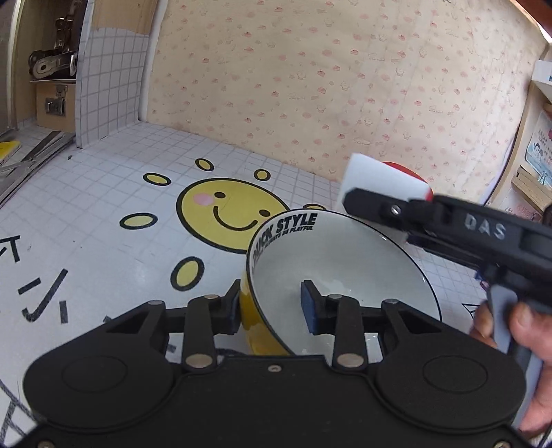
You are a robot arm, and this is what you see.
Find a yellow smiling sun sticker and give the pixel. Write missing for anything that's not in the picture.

(224, 213)

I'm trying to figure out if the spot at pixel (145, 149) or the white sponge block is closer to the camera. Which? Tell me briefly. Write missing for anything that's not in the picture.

Closer: the white sponge block

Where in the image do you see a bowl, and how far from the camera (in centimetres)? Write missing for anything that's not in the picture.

(345, 275), 16.2 centimeters

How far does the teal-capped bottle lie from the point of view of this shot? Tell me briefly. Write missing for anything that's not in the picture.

missing

